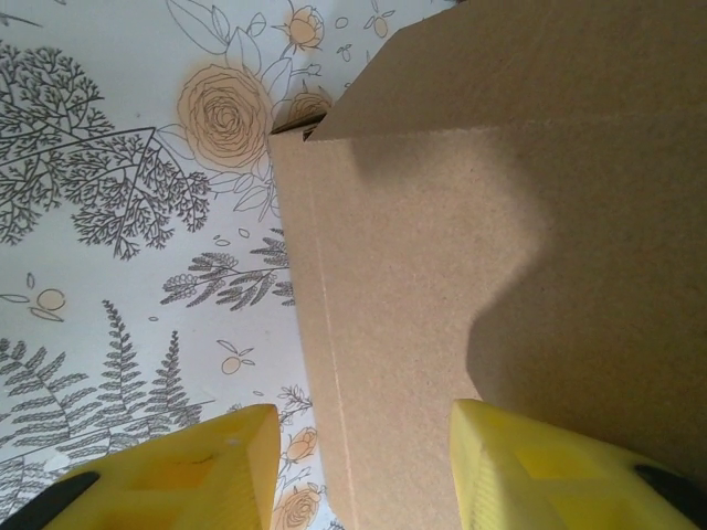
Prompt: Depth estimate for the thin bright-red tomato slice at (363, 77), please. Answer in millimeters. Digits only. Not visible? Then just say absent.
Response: absent

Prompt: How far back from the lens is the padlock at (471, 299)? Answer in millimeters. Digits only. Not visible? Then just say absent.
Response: absent

